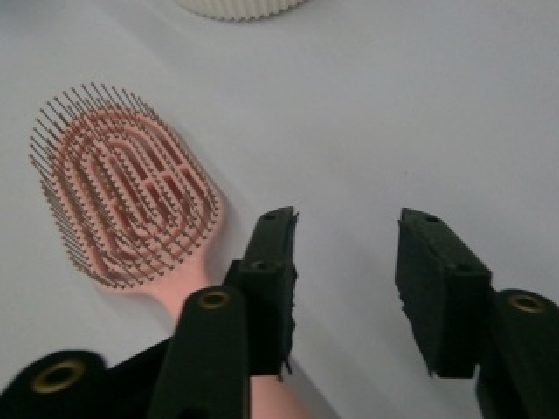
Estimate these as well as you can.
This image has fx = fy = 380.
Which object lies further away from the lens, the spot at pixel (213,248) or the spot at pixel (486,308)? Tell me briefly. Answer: The spot at pixel (213,248) is more distant.
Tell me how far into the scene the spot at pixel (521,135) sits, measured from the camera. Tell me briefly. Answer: The depth is 19.7 cm.
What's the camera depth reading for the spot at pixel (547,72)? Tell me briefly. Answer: Approximately 21.5 cm.
